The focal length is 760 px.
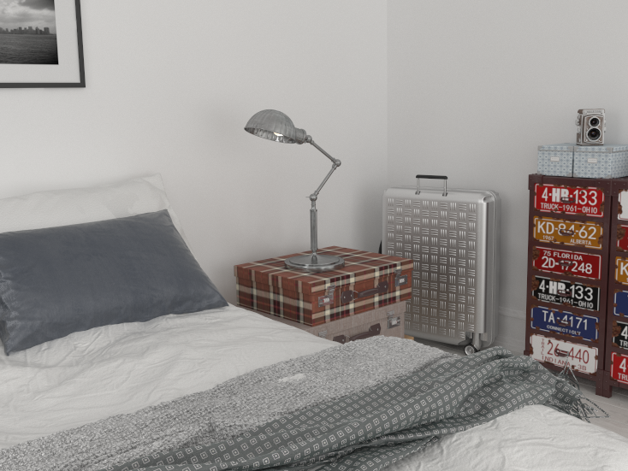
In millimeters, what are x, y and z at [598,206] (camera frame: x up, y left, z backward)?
(122, -1184, -3226)

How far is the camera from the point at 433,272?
3887 millimetres

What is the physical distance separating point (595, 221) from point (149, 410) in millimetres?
2194

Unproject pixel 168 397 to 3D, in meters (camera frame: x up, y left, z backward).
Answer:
(-0.41, 0.37, -1.91)

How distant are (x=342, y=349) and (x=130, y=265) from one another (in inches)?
33.0

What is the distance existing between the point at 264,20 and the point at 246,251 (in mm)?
1132

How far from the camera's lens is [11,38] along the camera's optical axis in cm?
281

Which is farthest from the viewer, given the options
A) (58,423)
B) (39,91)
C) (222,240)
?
(222,240)

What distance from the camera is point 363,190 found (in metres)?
4.28

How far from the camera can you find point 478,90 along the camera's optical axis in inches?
153

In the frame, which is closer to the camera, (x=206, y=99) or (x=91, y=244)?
(x=91, y=244)

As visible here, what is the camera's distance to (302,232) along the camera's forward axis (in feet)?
13.1

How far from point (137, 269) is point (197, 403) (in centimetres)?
87

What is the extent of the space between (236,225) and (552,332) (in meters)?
1.54

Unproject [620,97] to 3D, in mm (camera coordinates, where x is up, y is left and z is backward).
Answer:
(607, -1340, -3383)

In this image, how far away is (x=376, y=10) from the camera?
13.7ft

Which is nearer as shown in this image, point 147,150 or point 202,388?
point 202,388

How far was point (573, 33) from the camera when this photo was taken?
3496 mm

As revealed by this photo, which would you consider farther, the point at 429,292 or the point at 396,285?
the point at 429,292

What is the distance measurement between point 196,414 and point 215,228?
192 cm

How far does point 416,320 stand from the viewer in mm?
3987

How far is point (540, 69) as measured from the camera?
3.64 meters

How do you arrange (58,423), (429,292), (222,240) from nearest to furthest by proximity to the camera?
(58,423) → (222,240) → (429,292)
